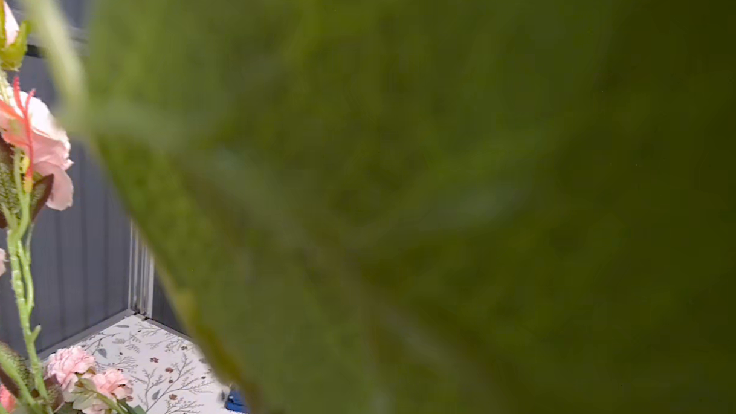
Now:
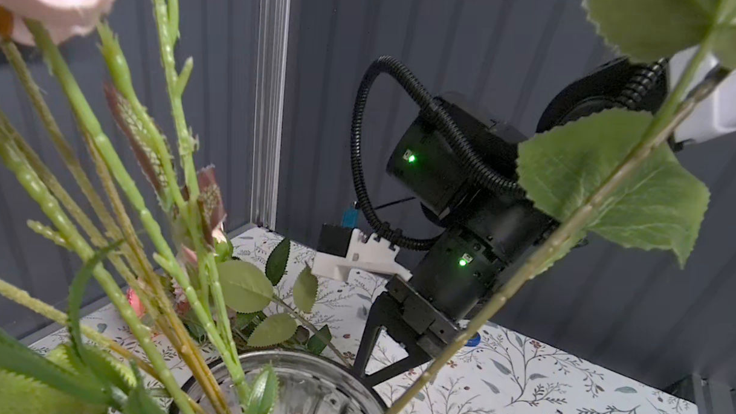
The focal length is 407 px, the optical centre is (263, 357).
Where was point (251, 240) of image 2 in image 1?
[127, 329]
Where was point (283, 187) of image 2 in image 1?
[158, 281]
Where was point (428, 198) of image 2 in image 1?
moved
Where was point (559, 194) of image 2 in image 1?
moved
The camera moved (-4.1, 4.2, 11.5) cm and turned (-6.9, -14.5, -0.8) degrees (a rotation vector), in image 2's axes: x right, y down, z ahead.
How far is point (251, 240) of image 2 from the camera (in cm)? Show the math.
In image 1: (127, 329)
Lens distortion: small, but non-square pixels can throw off triangulation
Estimated depth: about 76.7 cm
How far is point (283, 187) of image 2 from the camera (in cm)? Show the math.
In image 1: (158, 281)
Lens distortion: small, but non-square pixels can throw off triangulation
Estimated depth: about 81.2 cm
